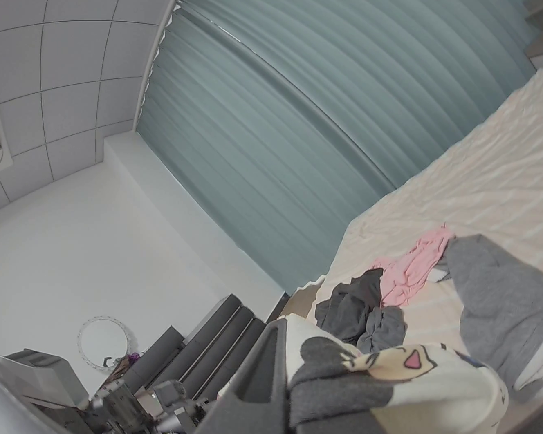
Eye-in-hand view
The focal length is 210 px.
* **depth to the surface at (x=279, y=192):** 181.9 cm
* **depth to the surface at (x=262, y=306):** 217.7 cm
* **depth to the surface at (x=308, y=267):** 206.7 cm
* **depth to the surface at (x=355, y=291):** 48.4 cm
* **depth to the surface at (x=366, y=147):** 129.9 cm
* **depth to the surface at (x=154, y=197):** 213.9 cm
